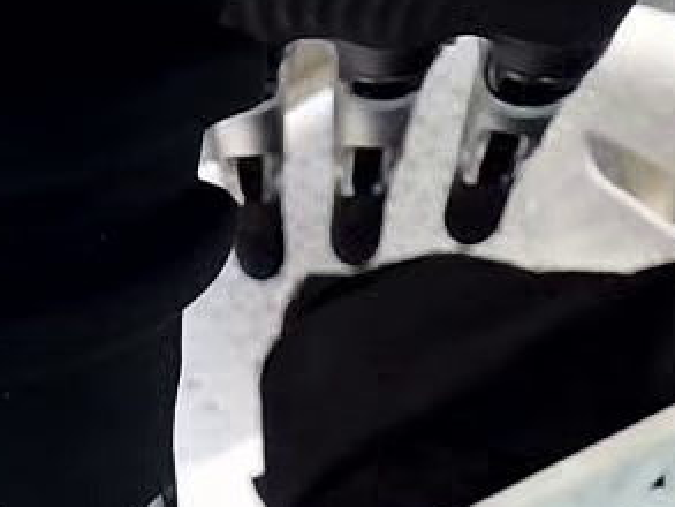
From the camera's point of view, is the spot at 560,501 more than 0.05 m away?
yes

What is the distance between the camera and the spot at 192,388? Report lengths in metres.
0.342 m

Report the depth value at the spot at 625,464. Report lengths in metres.
0.104 m

Am I right that the spot at 148,95 is closer to the camera than the spot at 461,31, or not?
yes

